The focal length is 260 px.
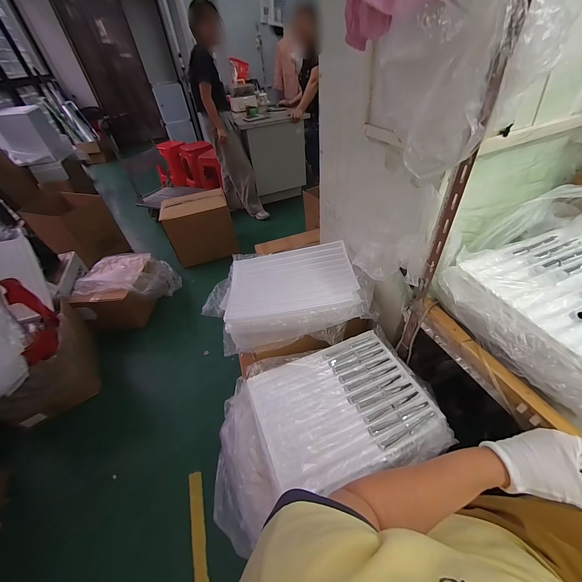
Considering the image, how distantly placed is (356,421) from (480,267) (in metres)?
0.463

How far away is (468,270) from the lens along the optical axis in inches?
22.45

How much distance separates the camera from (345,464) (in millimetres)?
586

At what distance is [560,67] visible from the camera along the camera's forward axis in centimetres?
48.1

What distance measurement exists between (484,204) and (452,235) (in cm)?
18.0

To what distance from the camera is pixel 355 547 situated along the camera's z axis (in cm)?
18.7

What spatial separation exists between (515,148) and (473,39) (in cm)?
29.5

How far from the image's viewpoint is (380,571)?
0.180 m

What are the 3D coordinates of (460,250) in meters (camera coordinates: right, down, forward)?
(0.384, -0.091, 0.594)

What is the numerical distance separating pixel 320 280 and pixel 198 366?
3.171ft

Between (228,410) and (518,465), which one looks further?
(228,410)

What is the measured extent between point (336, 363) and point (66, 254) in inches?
72.96

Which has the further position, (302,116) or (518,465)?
(302,116)

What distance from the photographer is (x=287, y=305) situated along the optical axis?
804mm

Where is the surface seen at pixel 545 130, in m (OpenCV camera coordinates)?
(0.529, -0.333, 0.546)

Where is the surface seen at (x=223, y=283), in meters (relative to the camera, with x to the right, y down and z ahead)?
(-0.266, -0.031, 1.039)

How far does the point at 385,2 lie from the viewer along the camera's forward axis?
1.322ft

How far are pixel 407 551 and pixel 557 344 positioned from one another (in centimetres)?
44.6

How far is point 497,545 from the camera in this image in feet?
1.221

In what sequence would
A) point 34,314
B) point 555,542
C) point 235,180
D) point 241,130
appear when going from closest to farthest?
point 555,542 < point 34,314 < point 241,130 < point 235,180

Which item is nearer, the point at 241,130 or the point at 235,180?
the point at 241,130

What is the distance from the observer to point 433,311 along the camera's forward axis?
24.75 inches

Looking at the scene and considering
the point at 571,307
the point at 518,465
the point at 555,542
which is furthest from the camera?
the point at 571,307
